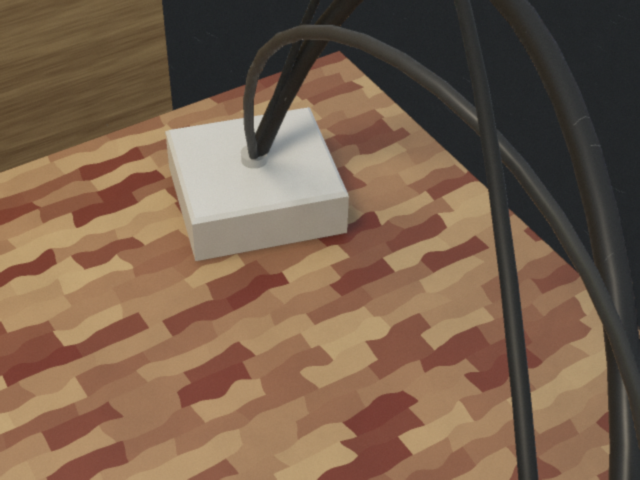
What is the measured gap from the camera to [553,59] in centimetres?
36.8

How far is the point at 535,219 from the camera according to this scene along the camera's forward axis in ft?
5.92

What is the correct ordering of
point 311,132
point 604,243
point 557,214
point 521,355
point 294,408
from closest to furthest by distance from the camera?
point 521,355
point 557,214
point 604,243
point 294,408
point 311,132

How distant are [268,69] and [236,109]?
1.47 metres

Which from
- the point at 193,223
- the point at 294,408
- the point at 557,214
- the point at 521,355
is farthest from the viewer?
the point at 193,223

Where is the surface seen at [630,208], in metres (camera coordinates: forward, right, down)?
(1.828, 0.525, -0.053)

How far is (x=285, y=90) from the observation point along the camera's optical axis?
533 millimetres

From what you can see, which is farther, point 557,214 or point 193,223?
point 193,223

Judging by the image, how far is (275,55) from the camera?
2.12 m

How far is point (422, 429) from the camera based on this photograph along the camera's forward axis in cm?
47.6

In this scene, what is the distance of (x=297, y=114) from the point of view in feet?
1.91

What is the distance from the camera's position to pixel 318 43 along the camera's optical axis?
0.52m

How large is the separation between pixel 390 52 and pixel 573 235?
0.08m

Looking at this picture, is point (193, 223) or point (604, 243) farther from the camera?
point (193, 223)

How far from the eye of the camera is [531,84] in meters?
2.06

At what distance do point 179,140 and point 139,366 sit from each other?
0.13m

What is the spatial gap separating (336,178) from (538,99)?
1558 mm

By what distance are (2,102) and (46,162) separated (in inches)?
13.96

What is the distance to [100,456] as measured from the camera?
0.46 meters

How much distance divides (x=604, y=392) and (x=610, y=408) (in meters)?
0.19

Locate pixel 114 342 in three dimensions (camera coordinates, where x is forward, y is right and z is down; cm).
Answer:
(50.7, -9.6, 4.8)

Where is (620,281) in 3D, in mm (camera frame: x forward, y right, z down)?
(321, 89, 12)
